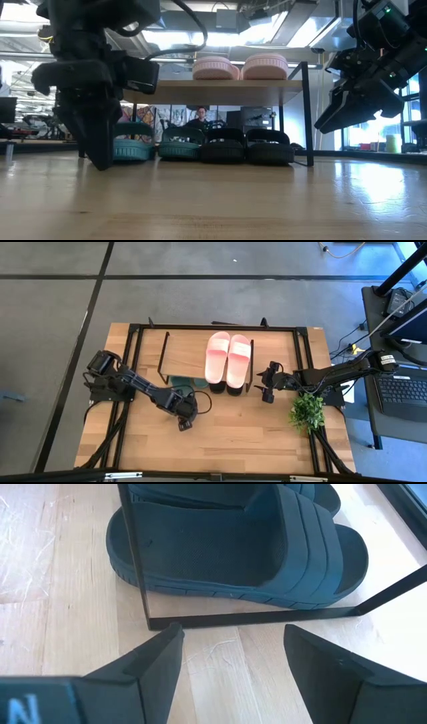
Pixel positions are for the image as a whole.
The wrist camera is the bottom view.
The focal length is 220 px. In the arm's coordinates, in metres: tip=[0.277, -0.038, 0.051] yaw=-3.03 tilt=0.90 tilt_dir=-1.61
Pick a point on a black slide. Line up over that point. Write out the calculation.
Black slide: at (241, 544)
Spot straight below the gripper: (211, 671)
Offset right in the image: about 0.024 m
Offset up in the image: about 0.115 m
Image right, in the arm's axes = (cos(yaw), sin(yaw)) = (cos(-3.03), sin(-3.03)) = (-0.994, -0.111)
Image up, in the arm's axes = (-sin(yaw), cos(yaw)) = (0.111, -0.994)
Move = offset right * image right + offset up * image up = 0.024 * (-0.994, -0.111) + 0.115 * (0.111, -0.994) = (-0.011, -0.117) m
Target = tip + move = (0.277, -0.038) + (-0.011, -0.117) = (0.266, -0.155) m
Distance to move = sqrt((-0.011)^2 + (-0.117)^2) = 0.118 m
Lined up before moving (within 0.02 m)? 0.118 >= 0.02, so no
